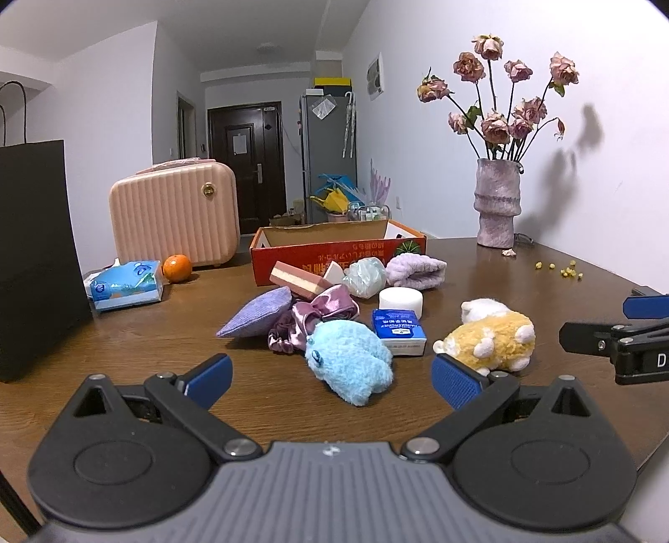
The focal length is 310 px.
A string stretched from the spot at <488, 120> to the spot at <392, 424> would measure 0.627 meters.
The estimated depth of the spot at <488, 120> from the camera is 0.551 meters.
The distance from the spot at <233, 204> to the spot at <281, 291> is 0.364 meters.
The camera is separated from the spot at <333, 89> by 2.913 meters.
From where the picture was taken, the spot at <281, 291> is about 0.390 meters away.
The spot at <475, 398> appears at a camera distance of 0.078 meters.
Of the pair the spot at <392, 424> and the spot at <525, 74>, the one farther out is the spot at <525, 74>.
